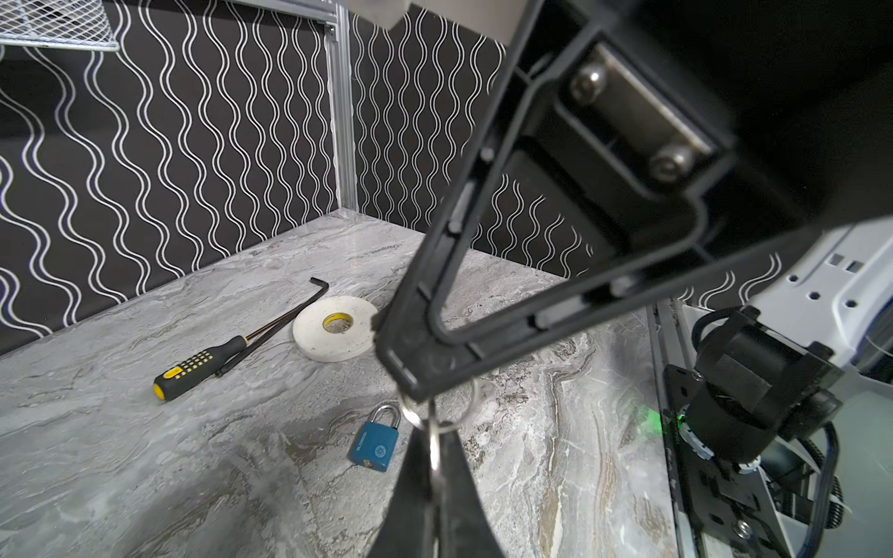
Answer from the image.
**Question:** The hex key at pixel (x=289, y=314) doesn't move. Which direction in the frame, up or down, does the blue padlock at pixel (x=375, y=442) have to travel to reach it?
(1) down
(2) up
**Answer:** 2

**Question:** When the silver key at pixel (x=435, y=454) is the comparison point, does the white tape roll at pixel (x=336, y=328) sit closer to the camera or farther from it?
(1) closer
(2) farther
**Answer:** 2

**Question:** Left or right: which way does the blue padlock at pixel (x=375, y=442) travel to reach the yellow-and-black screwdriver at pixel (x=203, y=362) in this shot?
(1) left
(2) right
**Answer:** 1

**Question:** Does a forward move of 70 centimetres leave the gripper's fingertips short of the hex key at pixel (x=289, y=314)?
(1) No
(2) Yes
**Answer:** 1

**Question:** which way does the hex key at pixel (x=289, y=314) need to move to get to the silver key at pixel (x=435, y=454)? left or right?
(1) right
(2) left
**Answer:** 1

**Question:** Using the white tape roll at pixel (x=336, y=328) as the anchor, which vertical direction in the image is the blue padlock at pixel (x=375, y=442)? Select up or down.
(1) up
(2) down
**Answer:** 2

